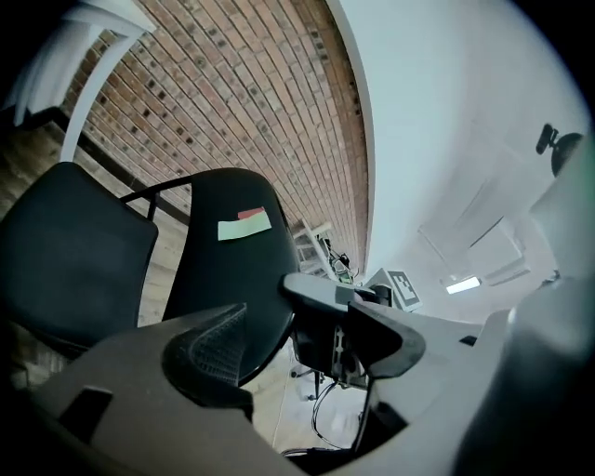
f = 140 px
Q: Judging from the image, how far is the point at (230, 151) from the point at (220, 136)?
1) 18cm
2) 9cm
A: 2
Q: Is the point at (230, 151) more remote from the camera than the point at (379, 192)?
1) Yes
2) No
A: 2
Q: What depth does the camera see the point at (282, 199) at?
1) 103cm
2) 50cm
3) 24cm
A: 1
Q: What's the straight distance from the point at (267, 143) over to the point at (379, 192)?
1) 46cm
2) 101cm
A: 2
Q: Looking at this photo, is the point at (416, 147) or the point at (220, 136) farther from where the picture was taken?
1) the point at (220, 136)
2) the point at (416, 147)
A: 2
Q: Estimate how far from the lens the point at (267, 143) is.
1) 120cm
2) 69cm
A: 2
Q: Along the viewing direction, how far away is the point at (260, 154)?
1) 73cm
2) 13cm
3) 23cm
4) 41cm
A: 1
